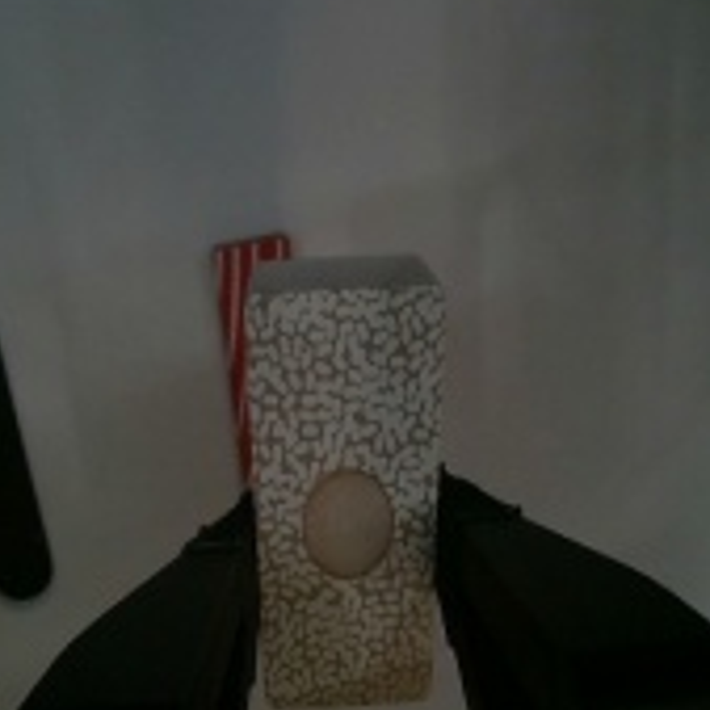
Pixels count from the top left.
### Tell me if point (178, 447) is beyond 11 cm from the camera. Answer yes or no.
yes

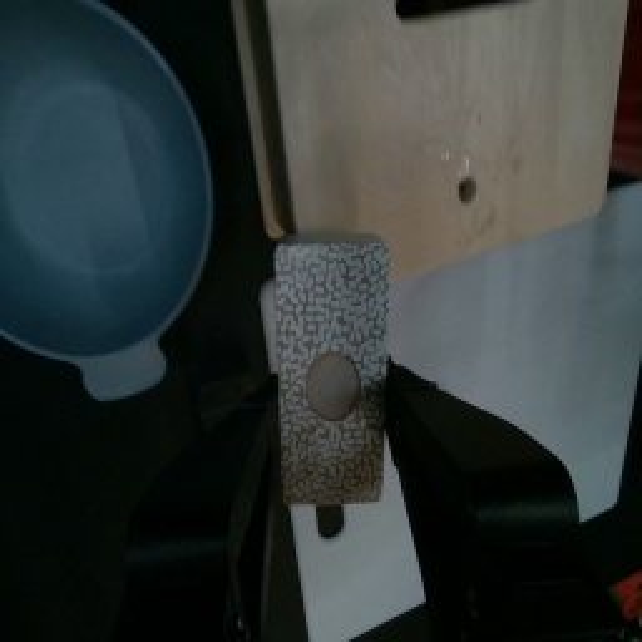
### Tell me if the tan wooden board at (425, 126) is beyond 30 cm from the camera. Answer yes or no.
no

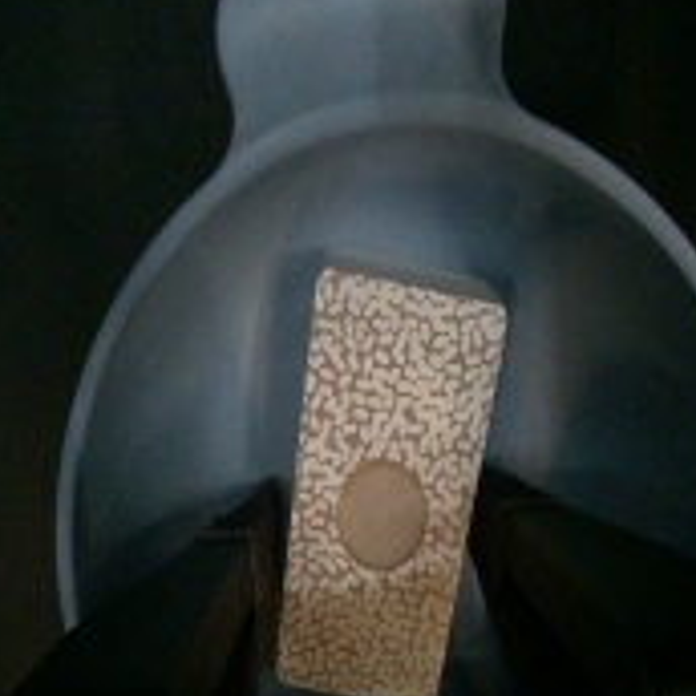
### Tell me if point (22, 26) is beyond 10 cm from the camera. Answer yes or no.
yes

